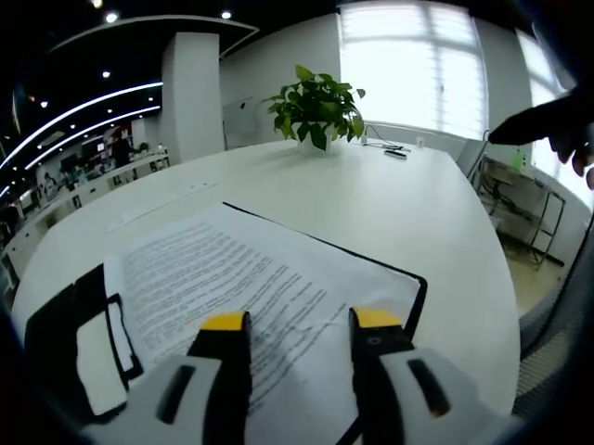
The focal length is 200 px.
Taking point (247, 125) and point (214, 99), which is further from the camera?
point (247, 125)

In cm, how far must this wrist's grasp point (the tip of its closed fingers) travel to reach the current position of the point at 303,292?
2.1

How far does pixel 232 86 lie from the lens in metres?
2.829

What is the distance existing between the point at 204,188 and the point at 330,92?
1.853ft

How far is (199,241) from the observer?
20.0cm

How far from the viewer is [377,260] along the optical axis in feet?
0.581

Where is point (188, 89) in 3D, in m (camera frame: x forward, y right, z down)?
(1.845, -1.471, -1.778)

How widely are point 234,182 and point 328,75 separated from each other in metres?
0.623

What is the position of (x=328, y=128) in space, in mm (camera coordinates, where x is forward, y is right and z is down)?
(655, 106, -346)

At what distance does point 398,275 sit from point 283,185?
29.3cm

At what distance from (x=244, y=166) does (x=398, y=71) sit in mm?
2153

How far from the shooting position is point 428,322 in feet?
0.359

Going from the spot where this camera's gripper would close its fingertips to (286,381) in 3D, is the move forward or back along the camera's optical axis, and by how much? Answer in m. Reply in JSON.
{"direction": "back", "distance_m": 0.038}

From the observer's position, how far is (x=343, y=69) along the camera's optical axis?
1.789 metres

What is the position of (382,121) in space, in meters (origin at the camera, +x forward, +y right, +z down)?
(1.862, 0.950, -1.142)

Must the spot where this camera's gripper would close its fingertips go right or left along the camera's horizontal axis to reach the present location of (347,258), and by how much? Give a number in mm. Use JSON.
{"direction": "right", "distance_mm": 39}

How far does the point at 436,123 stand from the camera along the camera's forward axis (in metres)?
1.523

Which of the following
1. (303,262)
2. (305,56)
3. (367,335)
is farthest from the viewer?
(305,56)

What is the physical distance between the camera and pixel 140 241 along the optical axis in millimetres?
197

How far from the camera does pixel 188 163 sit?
78.9 cm

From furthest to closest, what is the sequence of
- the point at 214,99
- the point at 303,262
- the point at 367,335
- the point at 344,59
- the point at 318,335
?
the point at 214,99
the point at 344,59
the point at 303,262
the point at 318,335
the point at 367,335

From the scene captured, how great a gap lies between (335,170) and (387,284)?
0.404 metres

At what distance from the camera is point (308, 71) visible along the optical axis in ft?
2.067

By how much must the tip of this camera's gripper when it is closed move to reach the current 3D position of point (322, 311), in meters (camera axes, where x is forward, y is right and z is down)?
(0.003, 0.012, 0.000)

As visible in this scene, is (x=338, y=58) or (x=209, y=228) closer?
(x=209, y=228)

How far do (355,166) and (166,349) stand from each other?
0.567 meters

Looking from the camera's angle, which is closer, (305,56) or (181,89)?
(181,89)
